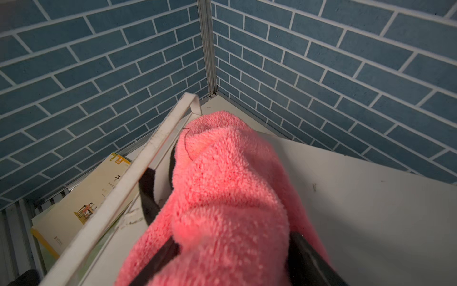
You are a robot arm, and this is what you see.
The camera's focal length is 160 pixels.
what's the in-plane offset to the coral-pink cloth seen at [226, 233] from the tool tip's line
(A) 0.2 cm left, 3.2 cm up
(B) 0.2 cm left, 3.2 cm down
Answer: (A) 0.2 cm left, 3.2 cm up
